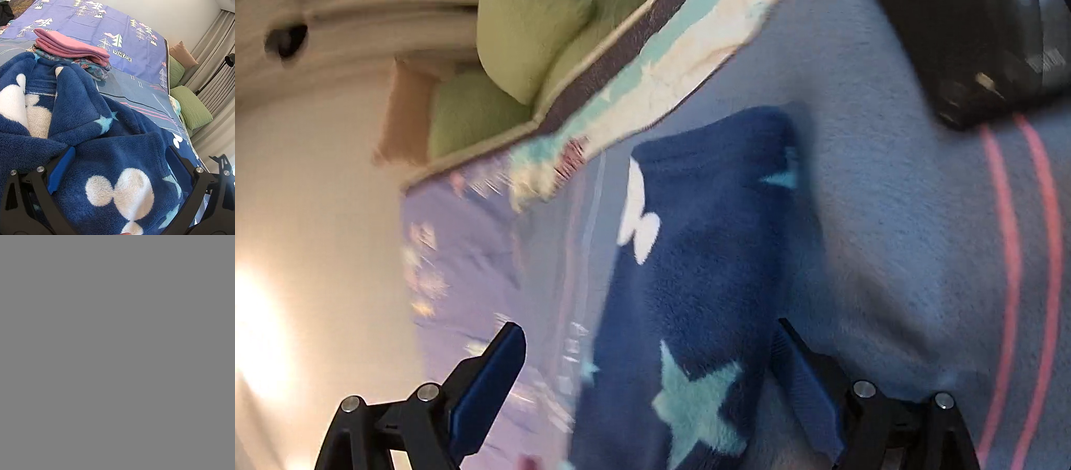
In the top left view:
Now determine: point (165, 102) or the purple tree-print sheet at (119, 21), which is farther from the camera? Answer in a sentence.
Comparing how far point (165, 102) and the purple tree-print sheet at (119, 21) are from the camera, the farther is the purple tree-print sheet at (119, 21).
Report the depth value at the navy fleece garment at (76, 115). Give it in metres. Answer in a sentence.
The depth of the navy fleece garment at (76, 115) is 0.122 m.
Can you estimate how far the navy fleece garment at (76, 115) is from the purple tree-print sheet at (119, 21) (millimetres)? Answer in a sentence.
The distance of the purple tree-print sheet at (119, 21) from the navy fleece garment at (76, 115) is about 1046 mm.
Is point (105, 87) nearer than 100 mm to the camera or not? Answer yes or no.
No.
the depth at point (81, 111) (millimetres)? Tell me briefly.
The depth of point (81, 111) is 129 mm.
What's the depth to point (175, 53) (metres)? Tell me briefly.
Looking through the camera, point (175, 53) is about 1.005 m away.
